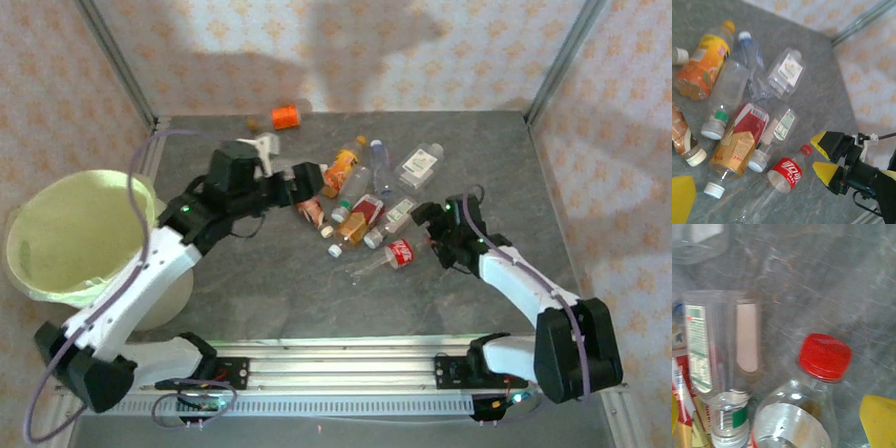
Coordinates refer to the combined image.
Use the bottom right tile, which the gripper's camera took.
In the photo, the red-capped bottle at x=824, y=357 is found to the right of the gripper.
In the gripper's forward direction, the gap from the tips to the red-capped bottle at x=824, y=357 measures 1.7 cm.
